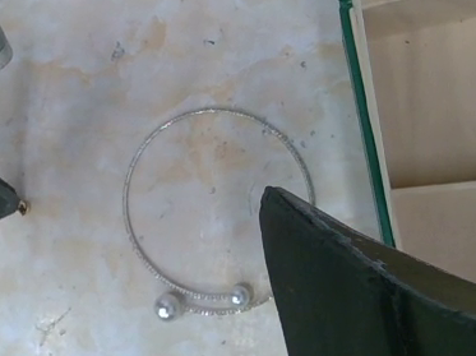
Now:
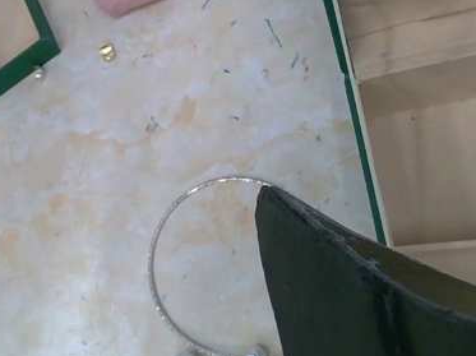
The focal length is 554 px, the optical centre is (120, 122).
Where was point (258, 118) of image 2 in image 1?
[236, 42]
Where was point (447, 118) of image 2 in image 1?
[444, 40]
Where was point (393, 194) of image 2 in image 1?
[384, 126]
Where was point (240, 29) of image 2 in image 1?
out of view
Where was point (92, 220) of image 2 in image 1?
[59, 158]
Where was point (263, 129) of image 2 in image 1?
[242, 55]
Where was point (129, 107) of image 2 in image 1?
[91, 32]
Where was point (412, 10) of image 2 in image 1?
out of view
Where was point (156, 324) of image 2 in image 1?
[134, 266]
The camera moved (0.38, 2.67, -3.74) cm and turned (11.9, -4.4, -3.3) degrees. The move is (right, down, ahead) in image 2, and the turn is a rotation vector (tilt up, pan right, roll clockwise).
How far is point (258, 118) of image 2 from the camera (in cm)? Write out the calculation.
Same point in image 1: (236, 42)
Lens distortion: small
With the camera's turn undone = (236, 42) rotated by (-11.9, 4.4, 3.3) degrees = (282, 165)
Disparity in y = 165 − 118 = 47 px
Pixels from centre = 165 − 122 = 43 px
Depth = (focal length × move down − pixels from centre × move ahead) / disparity = (554 × 2.67 − 43 × (-3.74)) / 47 = (1479.18 − (-160.82)) / 47 = 1640 / 47 = 34.9 cm
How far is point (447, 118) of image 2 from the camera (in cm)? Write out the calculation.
Same point in image 1: (444, 40)
Lens distortion: small
With the camera's turn undone = (444, 40) rotated by (-11.9, 4.4, 3.3) degrees = (503, 175)
Disparity in y = 175 − 118 = 57 px
Pixels from centre = 175 − 122 = 53 px
Depth = (focal length × move down − pixels from centre × move ahead) / disparity = (554 × 2.67 − 53 × (-3.74)) / 57 = (1479.18 − (-198.22)) / 57 = 1677.4 / 57 = 29.4 cm
